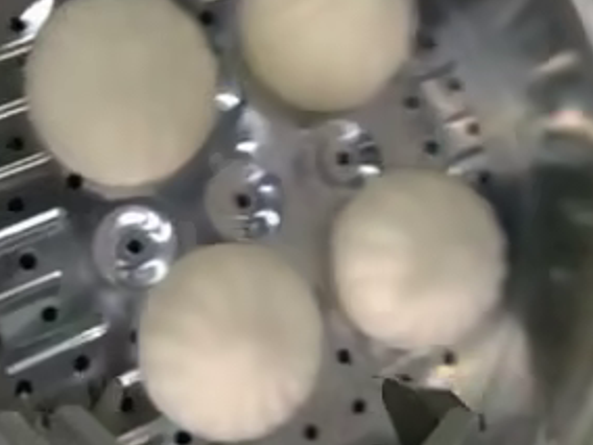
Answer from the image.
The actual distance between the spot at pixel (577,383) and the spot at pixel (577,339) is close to 2.1cm.
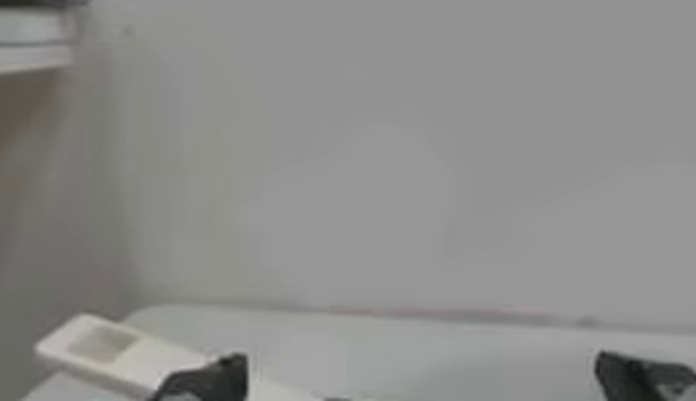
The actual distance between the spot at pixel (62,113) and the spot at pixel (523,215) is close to 36.9cm.
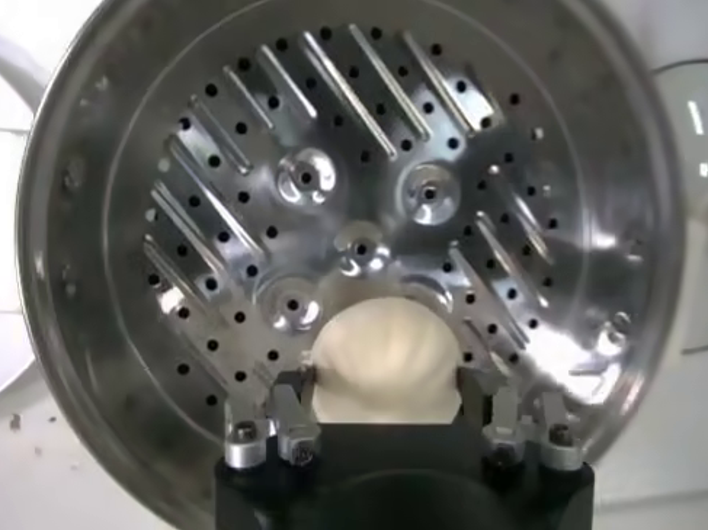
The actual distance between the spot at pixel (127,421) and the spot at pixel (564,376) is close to 23.6cm.
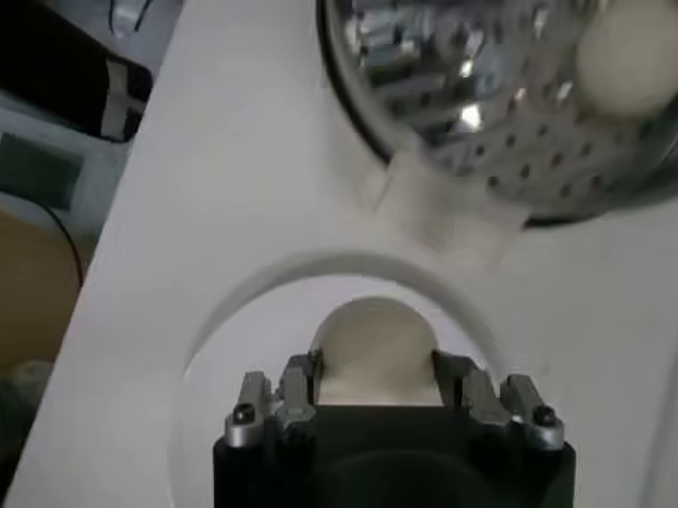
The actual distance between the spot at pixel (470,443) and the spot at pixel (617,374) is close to 40.1cm.
